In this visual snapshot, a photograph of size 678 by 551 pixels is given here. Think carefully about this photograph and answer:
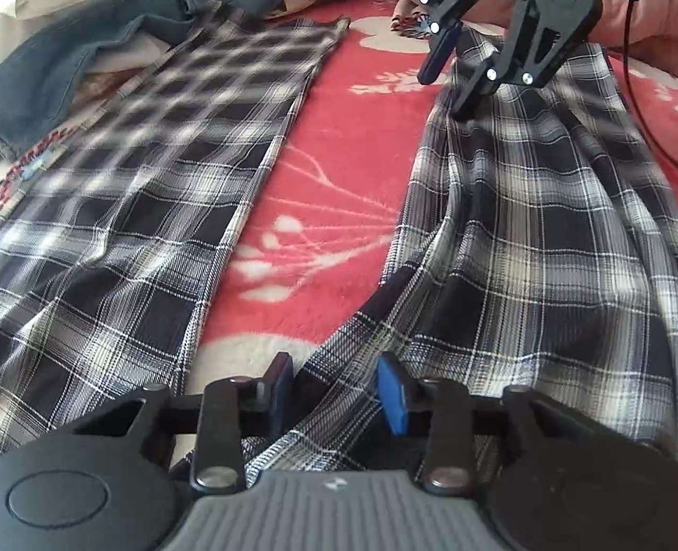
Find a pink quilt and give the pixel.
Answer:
(674, 25)

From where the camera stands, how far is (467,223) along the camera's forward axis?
0.631 feet

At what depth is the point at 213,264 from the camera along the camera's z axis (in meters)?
0.193

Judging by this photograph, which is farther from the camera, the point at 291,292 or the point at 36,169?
the point at 36,169

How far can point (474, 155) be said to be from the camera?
0.748ft

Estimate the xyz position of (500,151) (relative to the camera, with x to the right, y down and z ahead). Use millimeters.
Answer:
(105, -79, 232)

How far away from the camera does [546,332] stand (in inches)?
6.09

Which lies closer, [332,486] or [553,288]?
[332,486]

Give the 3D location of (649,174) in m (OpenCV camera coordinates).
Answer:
(0.221, -0.070, 0.209)

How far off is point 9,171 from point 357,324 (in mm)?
436

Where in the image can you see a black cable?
[628,69]

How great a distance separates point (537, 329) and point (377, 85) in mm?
243

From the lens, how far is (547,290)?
16.6 cm

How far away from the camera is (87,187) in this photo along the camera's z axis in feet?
0.843

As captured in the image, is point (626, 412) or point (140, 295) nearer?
point (626, 412)

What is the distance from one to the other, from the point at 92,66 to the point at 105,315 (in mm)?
365

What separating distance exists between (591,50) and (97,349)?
51.7cm

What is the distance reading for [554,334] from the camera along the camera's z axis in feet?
0.503

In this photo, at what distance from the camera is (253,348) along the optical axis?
0.558ft

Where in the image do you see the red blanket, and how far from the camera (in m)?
(331,146), 0.251 m
